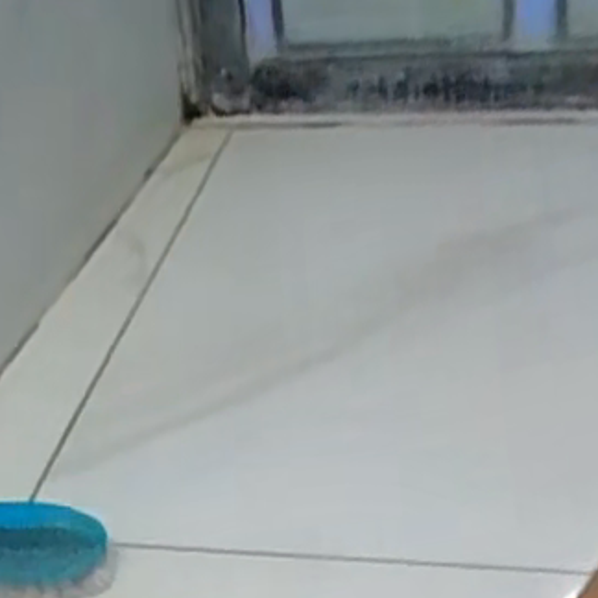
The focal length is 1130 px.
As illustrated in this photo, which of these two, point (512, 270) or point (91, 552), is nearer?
point (91, 552)

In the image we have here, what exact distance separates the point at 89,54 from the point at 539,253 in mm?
504

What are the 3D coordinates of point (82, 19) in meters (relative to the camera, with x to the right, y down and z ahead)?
(-0.203, -0.261, 1.072)

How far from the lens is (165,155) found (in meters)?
1.105

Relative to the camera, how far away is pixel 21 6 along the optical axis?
3.317 ft

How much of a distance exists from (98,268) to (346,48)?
0.398m

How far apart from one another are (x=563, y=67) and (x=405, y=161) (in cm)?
22.6

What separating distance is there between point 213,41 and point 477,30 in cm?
27.6

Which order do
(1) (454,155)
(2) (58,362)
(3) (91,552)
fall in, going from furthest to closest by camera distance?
1. (1) (454,155)
2. (2) (58,362)
3. (3) (91,552)

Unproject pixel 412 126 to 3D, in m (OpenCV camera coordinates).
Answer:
(0.112, -0.170, 1.129)

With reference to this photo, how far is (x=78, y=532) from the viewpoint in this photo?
0.606m

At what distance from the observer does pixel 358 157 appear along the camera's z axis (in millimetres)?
1077

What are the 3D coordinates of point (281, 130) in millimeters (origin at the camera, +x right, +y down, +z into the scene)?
(-18, -170, 1149)

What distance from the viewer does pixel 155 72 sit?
3.978 feet

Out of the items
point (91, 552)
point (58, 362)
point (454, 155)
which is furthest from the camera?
point (454, 155)

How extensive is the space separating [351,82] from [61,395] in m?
0.475

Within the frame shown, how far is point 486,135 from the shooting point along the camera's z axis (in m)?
1.119

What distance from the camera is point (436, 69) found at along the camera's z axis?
1.168 metres

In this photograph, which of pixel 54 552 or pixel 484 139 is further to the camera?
pixel 484 139

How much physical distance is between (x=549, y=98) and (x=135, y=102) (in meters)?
0.436

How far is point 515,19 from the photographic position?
1.148m

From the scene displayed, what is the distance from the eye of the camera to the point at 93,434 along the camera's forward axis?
71.9 cm

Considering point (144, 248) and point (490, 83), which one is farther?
point (490, 83)
